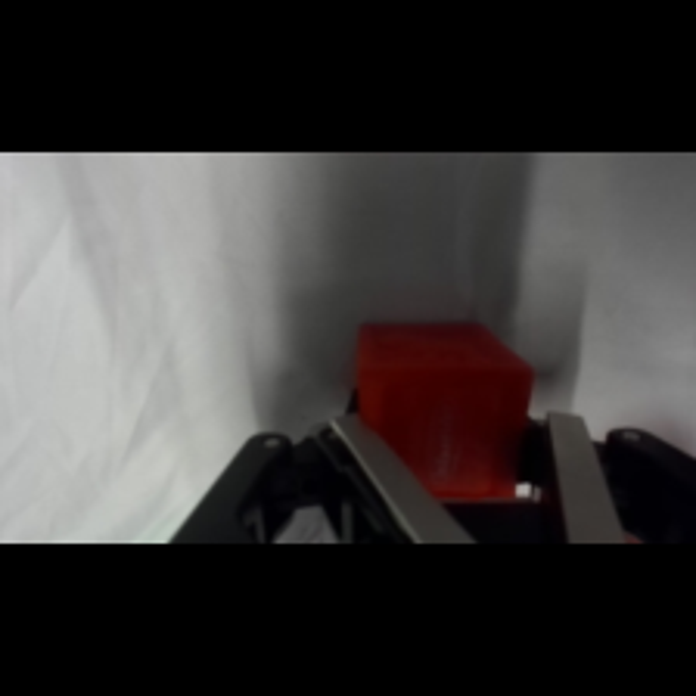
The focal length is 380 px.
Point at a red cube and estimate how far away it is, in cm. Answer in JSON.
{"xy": [452, 402], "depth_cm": 11.4}
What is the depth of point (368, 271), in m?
0.16
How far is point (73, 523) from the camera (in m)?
0.20
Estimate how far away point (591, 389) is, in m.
0.17
